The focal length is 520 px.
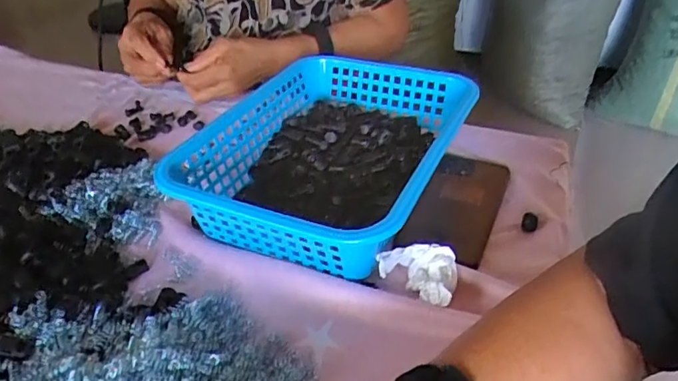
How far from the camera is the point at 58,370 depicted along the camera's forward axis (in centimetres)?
34.0

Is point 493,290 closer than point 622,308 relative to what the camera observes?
No

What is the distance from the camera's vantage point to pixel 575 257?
1.174 ft

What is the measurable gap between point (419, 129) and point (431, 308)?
260mm

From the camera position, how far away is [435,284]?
395 mm

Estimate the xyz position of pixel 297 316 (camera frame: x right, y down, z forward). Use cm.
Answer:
(-3.3, 9.8, 40.4)

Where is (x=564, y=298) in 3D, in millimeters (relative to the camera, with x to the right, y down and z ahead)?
(142, 68, 327)

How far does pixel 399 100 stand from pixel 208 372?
0.383 metres

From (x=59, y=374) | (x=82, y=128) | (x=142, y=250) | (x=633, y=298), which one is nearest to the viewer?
(x=633, y=298)

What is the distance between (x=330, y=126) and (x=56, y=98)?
0.499 metres

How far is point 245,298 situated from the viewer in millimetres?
415

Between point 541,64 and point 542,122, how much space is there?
179 millimetres

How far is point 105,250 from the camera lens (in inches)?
18.08

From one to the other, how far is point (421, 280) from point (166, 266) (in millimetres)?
223

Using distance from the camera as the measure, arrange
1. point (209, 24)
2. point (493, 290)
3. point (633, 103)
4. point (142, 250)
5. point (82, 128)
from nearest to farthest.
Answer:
1. point (493, 290)
2. point (142, 250)
3. point (82, 128)
4. point (209, 24)
5. point (633, 103)

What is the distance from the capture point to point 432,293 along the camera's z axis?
393mm

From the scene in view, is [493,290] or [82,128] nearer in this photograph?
[493,290]

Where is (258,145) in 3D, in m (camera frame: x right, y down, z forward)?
(-0.086, -0.048, 0.549)

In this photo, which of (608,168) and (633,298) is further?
(608,168)

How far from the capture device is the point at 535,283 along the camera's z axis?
1.149ft

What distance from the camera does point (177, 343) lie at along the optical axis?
36.1 centimetres

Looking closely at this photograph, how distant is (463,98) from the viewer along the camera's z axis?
524mm

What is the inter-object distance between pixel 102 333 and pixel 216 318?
8.1cm
